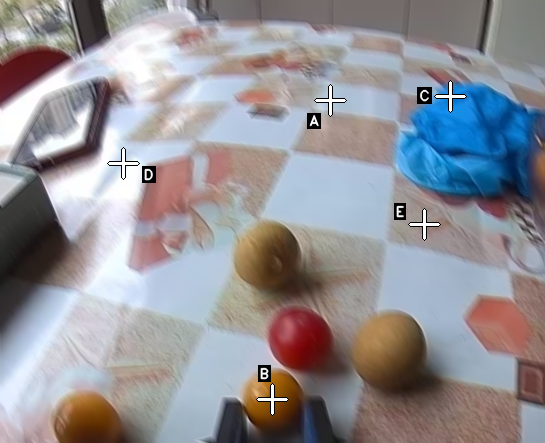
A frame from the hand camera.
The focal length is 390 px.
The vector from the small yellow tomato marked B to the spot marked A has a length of 25.3 cm.
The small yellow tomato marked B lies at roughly 10.8 cm from the camera.
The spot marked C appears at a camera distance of 23.6 cm.
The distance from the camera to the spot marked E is 19.0 cm.
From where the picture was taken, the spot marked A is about 30.6 cm away.
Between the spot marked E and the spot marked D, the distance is 18.9 cm.
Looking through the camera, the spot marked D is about 24.9 cm away.
